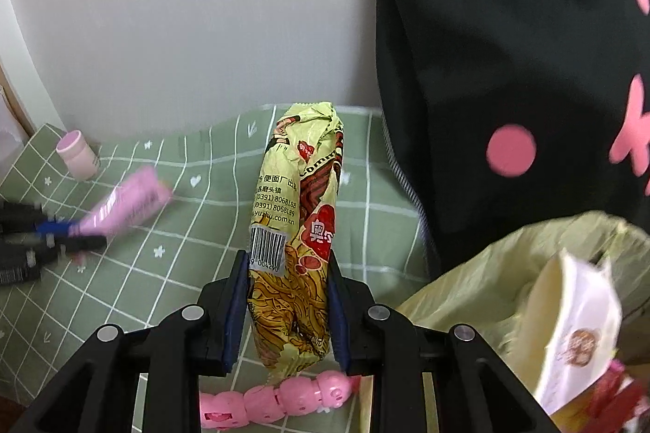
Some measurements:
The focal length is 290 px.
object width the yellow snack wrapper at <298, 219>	3 cm
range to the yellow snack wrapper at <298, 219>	11 cm
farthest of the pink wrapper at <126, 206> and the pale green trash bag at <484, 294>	the pink wrapper
